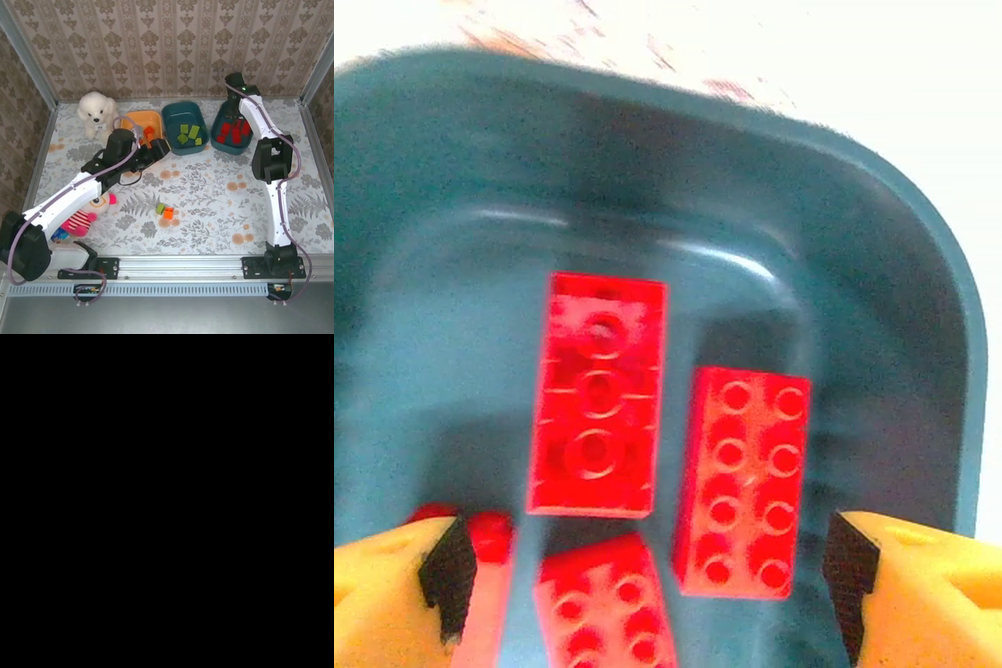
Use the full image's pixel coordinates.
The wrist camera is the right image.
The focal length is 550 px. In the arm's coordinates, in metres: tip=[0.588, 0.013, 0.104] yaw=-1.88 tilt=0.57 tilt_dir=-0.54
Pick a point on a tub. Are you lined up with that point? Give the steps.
Tub: at (891, 278)
Where the gripper would land: (620, 489)
Gap right in the image: about 0.067 m
Gap up in the image: about 0.053 m
Image right, in the arm's axes = (cos(yaw), sin(yaw)) = (cos(-1.88), sin(-1.88)) = (-0.304, -0.953)
Image up, in the arm's axes = (-sin(yaw), cos(yaw)) = (0.953, -0.304)
Move = gap right * image right + gap up * image up = 0.067 * (-0.304, -0.953) + 0.053 * (0.953, -0.304) = (0.030, -0.080) m
New position = tip + move = (0.588, 0.013) + (0.030, -0.080) = (0.618, -0.067) m
Length of the move = sqrt(0.030^2 + (-0.080)^2) = 0.085 m
Lined up (within 0.02 m)? 0.085 >= 0.02, so no
